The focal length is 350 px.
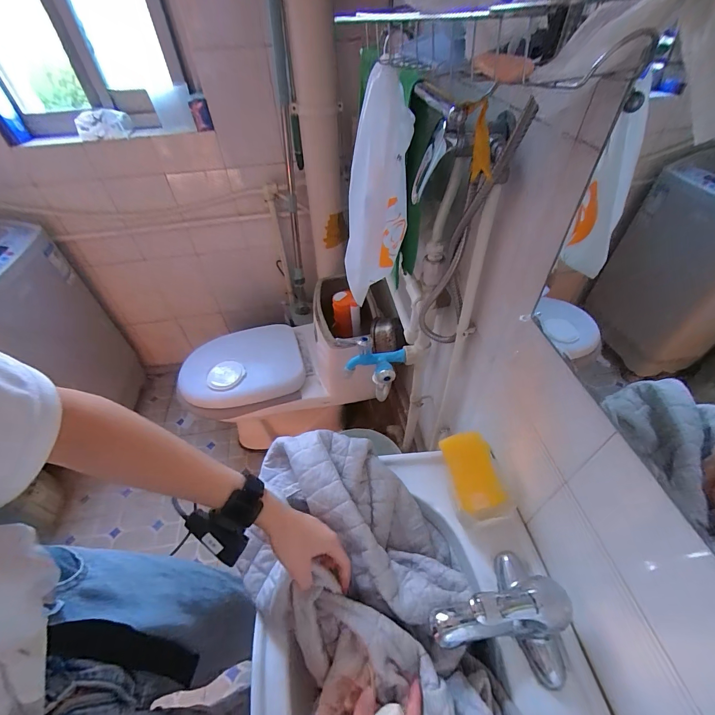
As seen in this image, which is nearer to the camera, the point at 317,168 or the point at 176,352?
the point at 317,168

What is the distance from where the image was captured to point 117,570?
0.409 meters

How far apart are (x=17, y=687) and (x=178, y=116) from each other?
1341 millimetres

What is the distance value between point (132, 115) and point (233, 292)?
2.164 ft

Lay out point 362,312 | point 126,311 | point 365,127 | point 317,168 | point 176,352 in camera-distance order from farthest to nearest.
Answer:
point 176,352 → point 126,311 → point 317,168 → point 362,312 → point 365,127

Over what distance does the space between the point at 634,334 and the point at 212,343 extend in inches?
75.43

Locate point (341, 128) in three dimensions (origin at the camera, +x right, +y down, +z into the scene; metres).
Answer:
(-0.050, -0.716, 1.087)

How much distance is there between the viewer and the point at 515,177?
41.2cm

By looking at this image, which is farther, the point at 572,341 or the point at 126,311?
the point at 126,311

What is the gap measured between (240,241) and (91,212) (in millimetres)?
493

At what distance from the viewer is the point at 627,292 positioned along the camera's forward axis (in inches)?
66.48

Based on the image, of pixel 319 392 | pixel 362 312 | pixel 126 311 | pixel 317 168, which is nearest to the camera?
pixel 362 312

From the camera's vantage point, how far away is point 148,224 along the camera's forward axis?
4.141 feet

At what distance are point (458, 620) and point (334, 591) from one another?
0.147 metres

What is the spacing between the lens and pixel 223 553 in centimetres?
37.4

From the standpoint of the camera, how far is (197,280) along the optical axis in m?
1.455

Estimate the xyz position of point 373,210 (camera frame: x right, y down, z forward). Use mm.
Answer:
(22, -199, 470)

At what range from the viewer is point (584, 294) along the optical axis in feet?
6.029

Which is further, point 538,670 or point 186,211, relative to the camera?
point 186,211

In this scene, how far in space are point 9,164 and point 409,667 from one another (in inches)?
64.32

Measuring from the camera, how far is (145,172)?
3.800ft

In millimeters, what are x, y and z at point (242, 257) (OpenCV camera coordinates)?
(-460, -403, 1393)

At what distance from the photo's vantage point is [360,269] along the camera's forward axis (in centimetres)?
51.2
